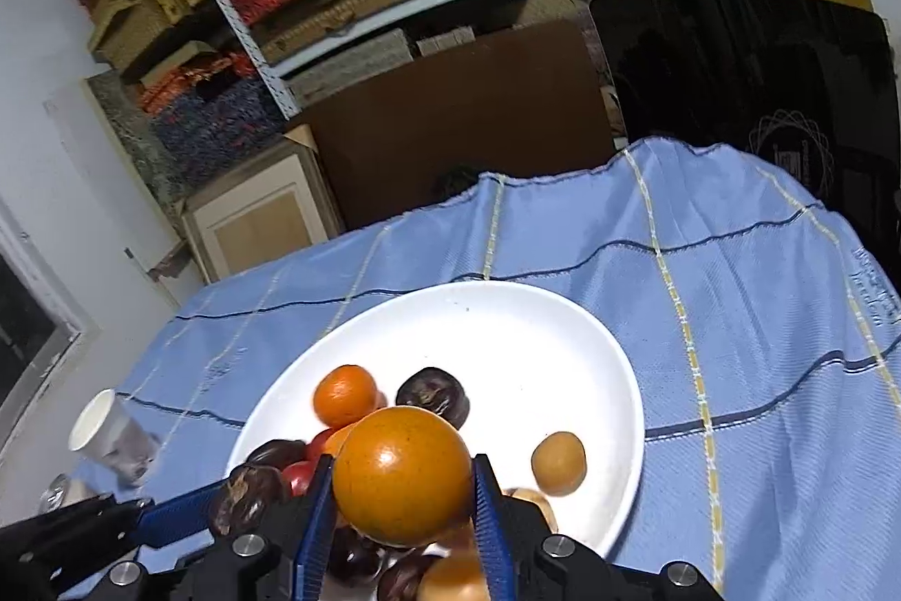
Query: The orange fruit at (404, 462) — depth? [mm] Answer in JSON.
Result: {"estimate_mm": 98}
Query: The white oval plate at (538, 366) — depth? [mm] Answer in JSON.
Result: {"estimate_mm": 256}
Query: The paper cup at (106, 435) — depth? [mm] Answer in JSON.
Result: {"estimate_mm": 319}
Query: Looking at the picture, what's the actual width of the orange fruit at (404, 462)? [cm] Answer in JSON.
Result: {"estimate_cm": 3.5}
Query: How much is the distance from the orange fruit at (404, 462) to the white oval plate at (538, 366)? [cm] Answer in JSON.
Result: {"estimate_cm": 18.0}
